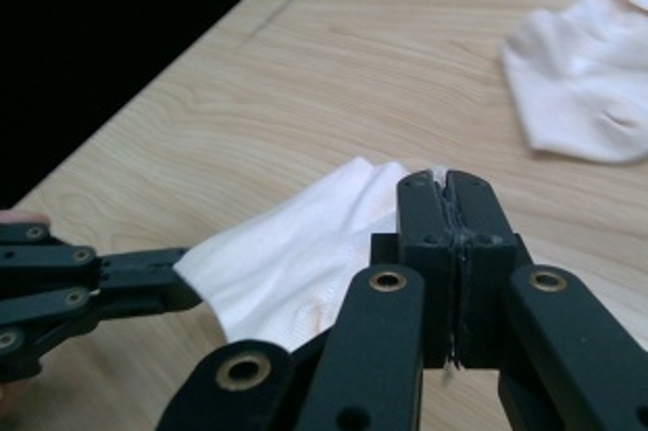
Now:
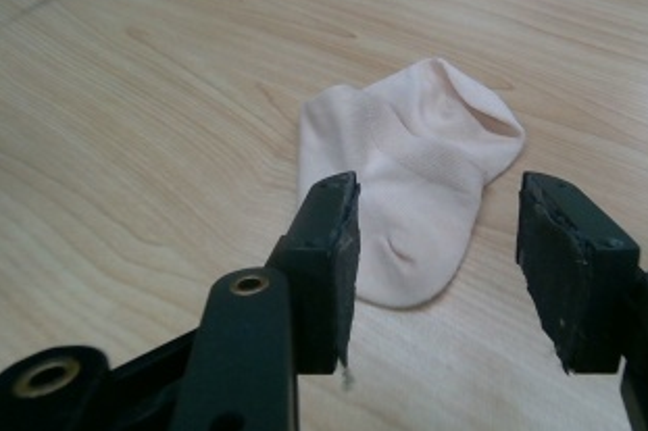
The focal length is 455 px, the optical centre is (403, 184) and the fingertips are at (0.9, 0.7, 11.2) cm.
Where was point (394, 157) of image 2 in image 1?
[594, 58]
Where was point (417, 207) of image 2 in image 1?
[625, 89]
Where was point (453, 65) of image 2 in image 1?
out of view
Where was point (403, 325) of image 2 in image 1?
[637, 175]
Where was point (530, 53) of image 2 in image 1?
out of view
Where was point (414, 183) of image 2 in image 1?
[617, 73]
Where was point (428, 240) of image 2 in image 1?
[642, 110]
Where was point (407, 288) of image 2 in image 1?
[635, 146]
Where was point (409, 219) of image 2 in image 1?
[621, 98]
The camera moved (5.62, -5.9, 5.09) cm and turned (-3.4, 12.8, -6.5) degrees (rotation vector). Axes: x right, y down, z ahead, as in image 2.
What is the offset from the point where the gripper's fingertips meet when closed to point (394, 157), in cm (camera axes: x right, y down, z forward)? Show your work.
Match in image 1: (594, 58)
Lens distortion: small
Corrected for the turn = (594, 58) rotated by (3.4, -12.8, 6.5) degrees = (499, 54)
Shift in x = 499 - 394 = 105 px
Pixels from centre = 499 - 403 = 96 px
Depth = (focal length · move right - pixels from centre · move ahead) / shift = (455 · 5.62 - 96 · 5.09) / 105 = (2557.1 - 488.64) / 105 = 2068.46 / 105 = 19.7 cm
Right of the camera = (x - centre x) · depth / focal length = (394 - 403) · 19.7 / 455 = -0.4 cm
Down from the camera = (y - centre y) · depth / focal length = (157 - 184) · 19.7 / 455 = -1.2 cm
Offset = (right, down, depth) - fingertips = (-0.4, -1.2, 19.7) - (0.9, 0.7, 11.2) = (-1.3, -1.9, 8.5) cm
Would closing now pinch that exact spot? no
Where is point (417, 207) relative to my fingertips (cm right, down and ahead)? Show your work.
Match in image 1: (625, 89)
Lens distortion: small
Corrected for the turn = (625, 89) rotated by (3.4, -12.8, 6.5) degrees = (522, 88)
Shift in y = 88 - 207 = -119 px
Pixels from centre = 88 - 184 = -96 px
Depth = (focal length · move down - pixels from centre · move ahead) / shift = (455 · (-5.9) - (-96) · 5.09) / (-119) = (-2684.5 - (-488.64)) / (-119) = -2195.86 / (-119) = 18.5 cm
Right of the camera = (x - centre x) · depth / focal length = (417 - 403) · 18.5 / 455 = 0.6 cm
Down from the camera = (y - centre y) · depth / focal length = (207 - 184) · 18.5 / 455 = 0.9 cm
Offset = (right, down, depth) - fingertips = (0.6, 0.9, 18.5) - (0.9, 0.7, 11.2) = (-0.3, 0.2, 7.3) cm
Would closing now pinch that exact spot? no
